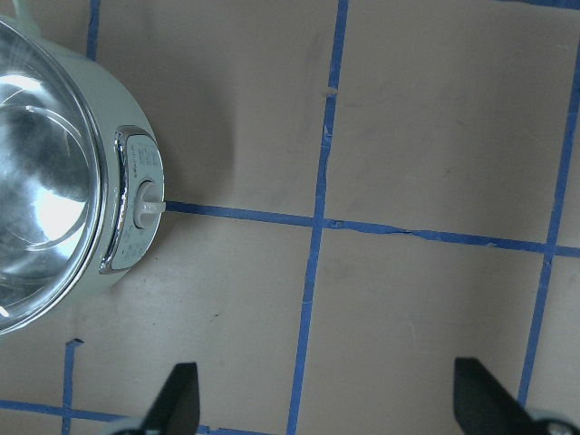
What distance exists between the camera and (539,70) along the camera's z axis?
0.404 meters

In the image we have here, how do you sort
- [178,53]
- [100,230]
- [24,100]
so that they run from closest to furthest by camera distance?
1. [100,230]
2. [24,100]
3. [178,53]

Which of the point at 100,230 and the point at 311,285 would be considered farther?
the point at 311,285

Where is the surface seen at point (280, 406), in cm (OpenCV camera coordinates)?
(-1.6, 20.4, 44.6)

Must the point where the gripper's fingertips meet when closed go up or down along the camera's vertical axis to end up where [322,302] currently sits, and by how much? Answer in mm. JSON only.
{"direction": "down", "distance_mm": 31}

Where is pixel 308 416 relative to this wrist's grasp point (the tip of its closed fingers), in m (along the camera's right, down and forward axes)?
(0.003, 0.155, 0.286)

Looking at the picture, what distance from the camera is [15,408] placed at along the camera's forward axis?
453 millimetres

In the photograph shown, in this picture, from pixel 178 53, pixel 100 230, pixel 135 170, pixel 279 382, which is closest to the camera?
pixel 100 230

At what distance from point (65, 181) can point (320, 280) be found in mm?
258

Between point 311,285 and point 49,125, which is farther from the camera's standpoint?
point 311,285

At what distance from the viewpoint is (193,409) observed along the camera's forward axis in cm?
13.9

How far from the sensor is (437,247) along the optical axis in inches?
16.71

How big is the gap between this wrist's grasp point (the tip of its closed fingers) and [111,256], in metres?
0.221

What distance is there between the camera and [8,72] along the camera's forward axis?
33.7 cm

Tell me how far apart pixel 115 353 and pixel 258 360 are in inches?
6.00

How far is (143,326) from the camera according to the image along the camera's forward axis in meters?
0.440

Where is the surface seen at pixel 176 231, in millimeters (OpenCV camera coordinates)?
(-122, 17, 429)

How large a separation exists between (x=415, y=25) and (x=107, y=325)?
1.429 feet

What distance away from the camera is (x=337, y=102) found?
1.352 feet

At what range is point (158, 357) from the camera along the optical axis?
443 mm

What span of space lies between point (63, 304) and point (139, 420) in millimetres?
210

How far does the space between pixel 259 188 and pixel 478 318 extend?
26.2 centimetres

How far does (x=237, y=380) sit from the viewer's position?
44.4cm

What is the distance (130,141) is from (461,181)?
0.308 m

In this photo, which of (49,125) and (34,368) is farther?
(34,368)

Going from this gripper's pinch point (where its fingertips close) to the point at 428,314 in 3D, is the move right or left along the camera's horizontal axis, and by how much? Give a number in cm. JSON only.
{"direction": "right", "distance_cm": 12.6}

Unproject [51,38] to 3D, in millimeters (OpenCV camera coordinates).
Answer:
(-242, -175, 412)
